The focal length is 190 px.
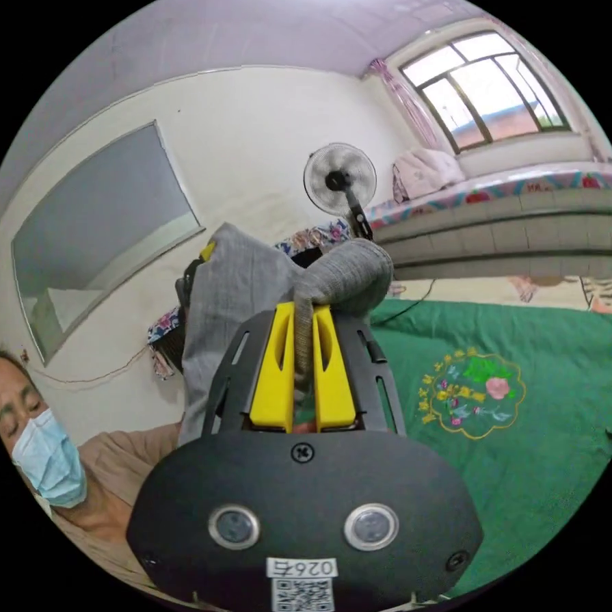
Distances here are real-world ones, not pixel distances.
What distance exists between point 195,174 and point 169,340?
4.099 feet

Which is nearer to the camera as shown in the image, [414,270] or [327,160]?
[327,160]

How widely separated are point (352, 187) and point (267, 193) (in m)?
0.687

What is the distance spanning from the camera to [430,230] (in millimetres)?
1168

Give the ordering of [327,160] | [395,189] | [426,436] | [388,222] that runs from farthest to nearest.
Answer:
[395,189] > [388,222] > [327,160] > [426,436]

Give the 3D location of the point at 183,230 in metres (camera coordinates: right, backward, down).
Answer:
(-0.891, -1.175, -0.543)

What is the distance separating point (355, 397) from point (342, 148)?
4.528 ft

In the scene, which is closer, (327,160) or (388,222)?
(327,160)

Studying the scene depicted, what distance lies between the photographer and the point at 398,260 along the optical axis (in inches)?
61.28

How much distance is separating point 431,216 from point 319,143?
130.9 centimetres

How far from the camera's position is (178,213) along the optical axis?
3.731 feet

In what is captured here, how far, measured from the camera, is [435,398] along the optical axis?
408mm

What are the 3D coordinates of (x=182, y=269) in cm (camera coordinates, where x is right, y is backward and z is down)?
(-87.7, -118.8, -26.0)

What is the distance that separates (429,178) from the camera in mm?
1578

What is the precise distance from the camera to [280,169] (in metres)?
1.407

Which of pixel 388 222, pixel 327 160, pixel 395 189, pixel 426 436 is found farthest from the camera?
pixel 395 189

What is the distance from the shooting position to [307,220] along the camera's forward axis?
155.4 cm

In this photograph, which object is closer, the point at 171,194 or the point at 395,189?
the point at 171,194

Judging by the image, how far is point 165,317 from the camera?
43.24 inches

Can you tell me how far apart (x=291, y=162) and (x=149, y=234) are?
131.2cm

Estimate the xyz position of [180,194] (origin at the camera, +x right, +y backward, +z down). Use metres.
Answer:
(-0.946, -1.120, -0.830)

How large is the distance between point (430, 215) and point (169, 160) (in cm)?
202.3

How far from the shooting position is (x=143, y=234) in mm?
1036
